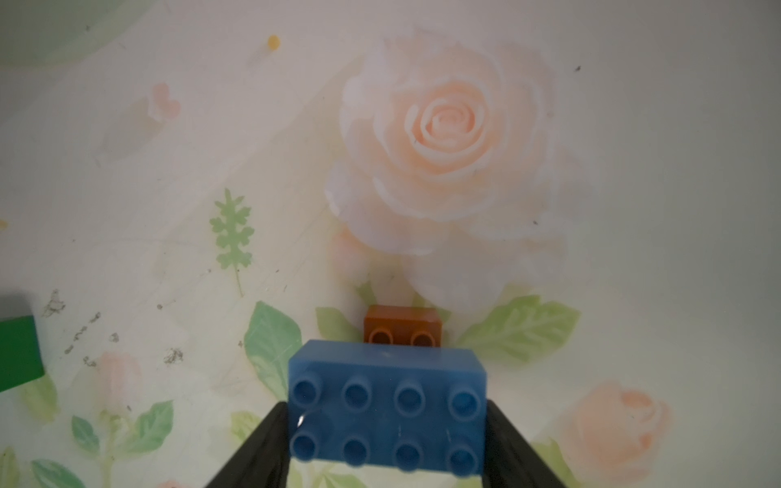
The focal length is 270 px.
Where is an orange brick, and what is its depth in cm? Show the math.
Position in the image: (403, 325)
Edges: (363, 323), (442, 328)
Size in the image = sqrt((442 - 363)^2 + (328 - 323)^2) = 79 px
Real size: about 3.3 cm
Depth = focal length * real size / size in the image = 270 * 3.3 / 79 = 11.3 cm
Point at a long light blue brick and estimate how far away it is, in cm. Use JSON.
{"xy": [386, 405], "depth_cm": 8.4}
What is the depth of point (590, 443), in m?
0.130
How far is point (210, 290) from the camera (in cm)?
13.8
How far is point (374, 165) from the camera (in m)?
0.128
